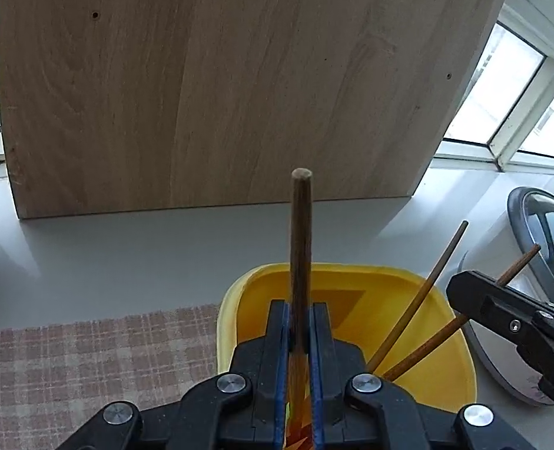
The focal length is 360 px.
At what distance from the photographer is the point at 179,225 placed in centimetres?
38.4

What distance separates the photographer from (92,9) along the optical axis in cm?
22.3

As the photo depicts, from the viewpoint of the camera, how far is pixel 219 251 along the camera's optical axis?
1.237 feet

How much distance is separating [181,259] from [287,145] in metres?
0.168

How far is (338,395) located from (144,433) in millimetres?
44

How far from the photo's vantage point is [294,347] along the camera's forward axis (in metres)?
0.107

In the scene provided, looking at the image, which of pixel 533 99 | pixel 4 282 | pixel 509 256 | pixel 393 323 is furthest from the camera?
pixel 533 99

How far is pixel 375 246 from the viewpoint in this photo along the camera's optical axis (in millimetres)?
455

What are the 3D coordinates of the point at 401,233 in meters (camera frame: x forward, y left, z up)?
(0.490, -0.174, -0.012)

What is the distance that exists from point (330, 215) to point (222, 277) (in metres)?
0.182

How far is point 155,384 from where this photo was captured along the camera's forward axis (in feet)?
0.855

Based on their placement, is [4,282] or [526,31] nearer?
[4,282]

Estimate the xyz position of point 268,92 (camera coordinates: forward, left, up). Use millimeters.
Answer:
(343, 10, 131)

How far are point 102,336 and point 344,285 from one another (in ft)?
0.670

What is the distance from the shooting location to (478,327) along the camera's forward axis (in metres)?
0.350

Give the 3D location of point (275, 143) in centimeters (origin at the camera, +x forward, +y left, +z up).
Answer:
(38.9, 0.2, 8.9)

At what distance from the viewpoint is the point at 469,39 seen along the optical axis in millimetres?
379

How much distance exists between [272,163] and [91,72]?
22.0cm

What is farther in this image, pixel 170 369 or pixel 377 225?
pixel 377 225

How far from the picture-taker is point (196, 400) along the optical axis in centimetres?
7.2

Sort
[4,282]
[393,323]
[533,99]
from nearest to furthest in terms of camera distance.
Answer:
[393,323] < [4,282] < [533,99]

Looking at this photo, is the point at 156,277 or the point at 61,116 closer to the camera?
the point at 61,116

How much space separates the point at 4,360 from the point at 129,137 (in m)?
0.232
